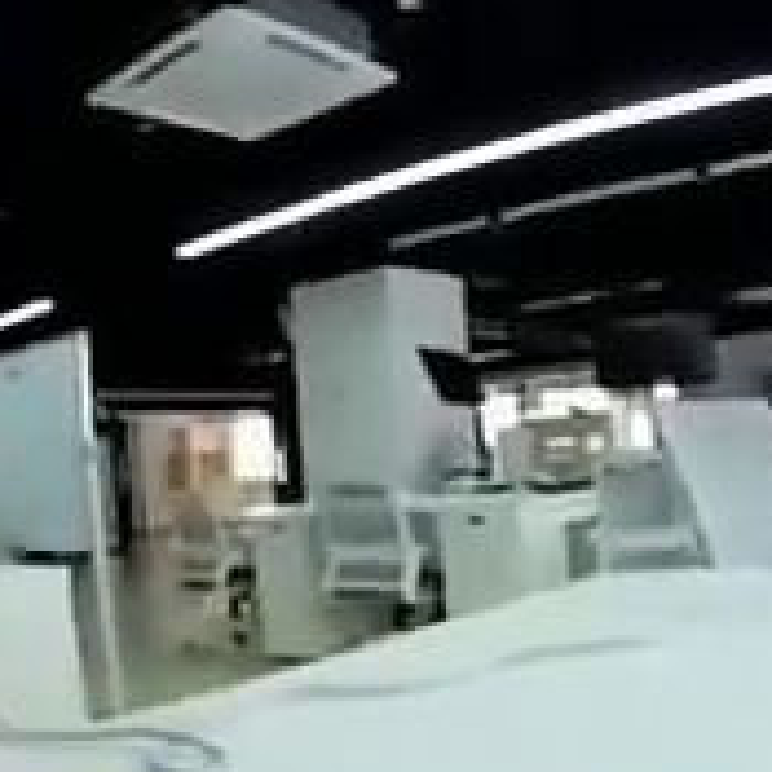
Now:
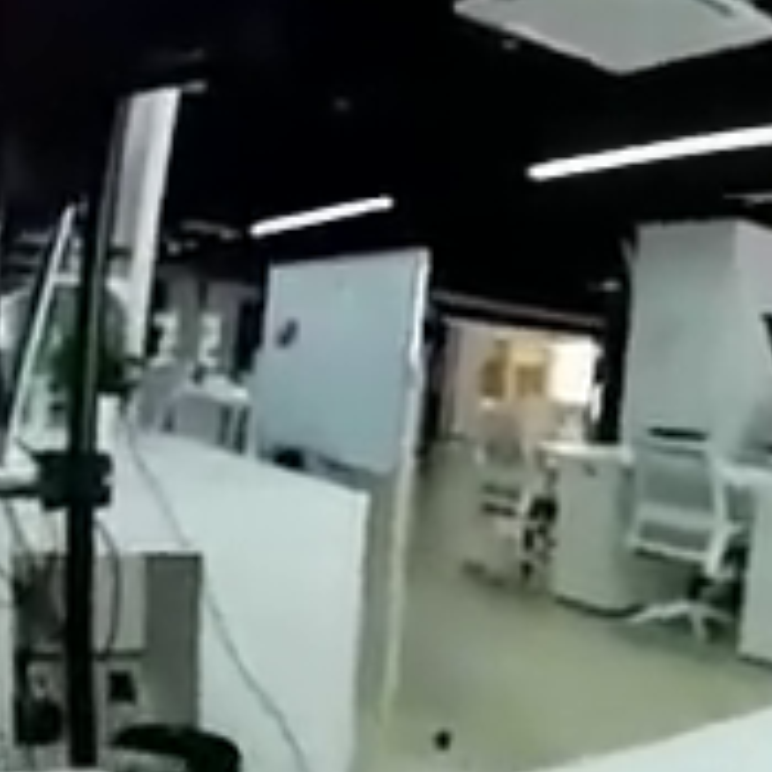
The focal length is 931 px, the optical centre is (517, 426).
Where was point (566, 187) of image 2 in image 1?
[215, 261]
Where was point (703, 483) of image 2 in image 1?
[386, 516]
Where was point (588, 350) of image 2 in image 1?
[263, 424]
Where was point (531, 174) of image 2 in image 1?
[180, 253]
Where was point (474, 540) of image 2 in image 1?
[184, 620]
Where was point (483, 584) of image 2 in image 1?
[198, 658]
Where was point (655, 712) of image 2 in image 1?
hidden
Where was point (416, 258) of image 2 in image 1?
[77, 338]
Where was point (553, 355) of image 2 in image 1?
[231, 435]
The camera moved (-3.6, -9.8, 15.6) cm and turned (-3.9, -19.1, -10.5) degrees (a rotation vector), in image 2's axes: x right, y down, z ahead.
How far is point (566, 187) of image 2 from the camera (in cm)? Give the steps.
Match in image 1: (215, 261)
Lens distortion: too large to triangulate
Depth by eye ≈ 497.2 cm
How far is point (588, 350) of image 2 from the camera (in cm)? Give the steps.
Match in image 1: (263, 424)
Lens distortion: small
Corrected for the turn = (263, 424) rotated by (3.9, 19.1, 10.5) degrees = (588, 344)
Disparity in y = 344 − 350 = -6 px, too small to triangulate
Depth by eye ≈ 519.2 cm
